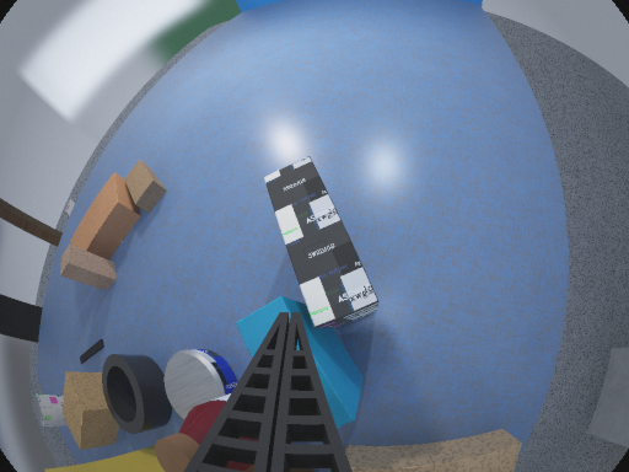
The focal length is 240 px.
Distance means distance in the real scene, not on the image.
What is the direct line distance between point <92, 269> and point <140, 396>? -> 0.221 m
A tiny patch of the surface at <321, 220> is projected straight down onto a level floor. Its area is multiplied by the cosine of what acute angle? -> 0 degrees
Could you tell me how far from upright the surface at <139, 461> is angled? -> 0 degrees
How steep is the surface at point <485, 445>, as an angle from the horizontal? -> 90 degrees
